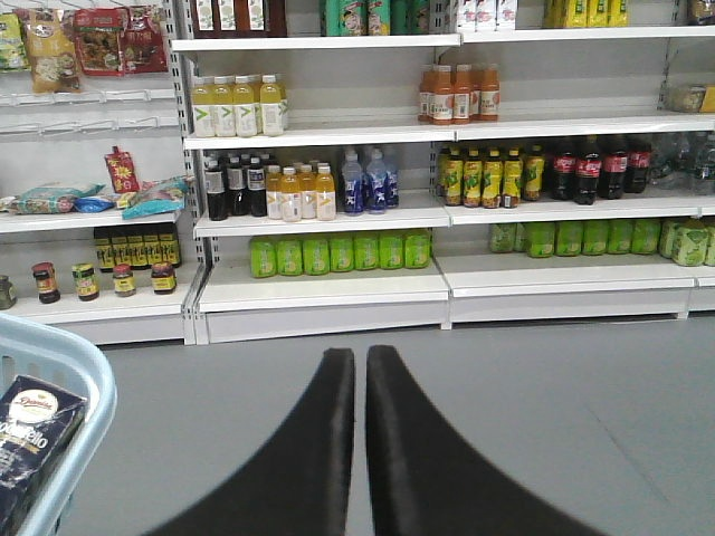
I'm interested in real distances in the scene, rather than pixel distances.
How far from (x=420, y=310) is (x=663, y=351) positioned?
0.823 m

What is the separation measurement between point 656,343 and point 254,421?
1.386m

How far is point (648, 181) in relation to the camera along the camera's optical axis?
7.210 ft

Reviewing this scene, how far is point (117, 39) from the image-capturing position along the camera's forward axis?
194.6cm

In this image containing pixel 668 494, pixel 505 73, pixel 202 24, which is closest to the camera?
pixel 668 494

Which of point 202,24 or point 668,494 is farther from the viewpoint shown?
point 202,24

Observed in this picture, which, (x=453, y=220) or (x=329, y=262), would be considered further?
(x=329, y=262)

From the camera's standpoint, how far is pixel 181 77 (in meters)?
1.998

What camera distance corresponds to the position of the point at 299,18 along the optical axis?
199.3 centimetres

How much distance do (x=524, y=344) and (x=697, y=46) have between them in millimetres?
1324

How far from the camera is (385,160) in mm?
2061

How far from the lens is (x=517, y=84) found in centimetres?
210.6

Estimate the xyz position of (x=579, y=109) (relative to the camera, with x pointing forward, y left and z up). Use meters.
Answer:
(2.160, -0.873, 0.541)

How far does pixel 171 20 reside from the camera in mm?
1942

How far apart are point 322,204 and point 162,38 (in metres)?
0.812

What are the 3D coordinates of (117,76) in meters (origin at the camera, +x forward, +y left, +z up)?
(1.992, 0.842, 0.616)

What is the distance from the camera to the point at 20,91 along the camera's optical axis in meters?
1.978

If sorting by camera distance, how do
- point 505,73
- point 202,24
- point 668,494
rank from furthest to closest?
point 505,73 > point 202,24 > point 668,494

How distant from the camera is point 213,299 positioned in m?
1.967

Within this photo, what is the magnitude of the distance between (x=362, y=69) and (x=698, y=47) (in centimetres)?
128.4

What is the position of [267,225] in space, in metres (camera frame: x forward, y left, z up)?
(1.936, 0.304, 0.084)

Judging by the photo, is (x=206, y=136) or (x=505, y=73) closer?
(x=206, y=136)

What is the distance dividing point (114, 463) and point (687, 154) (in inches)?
87.93
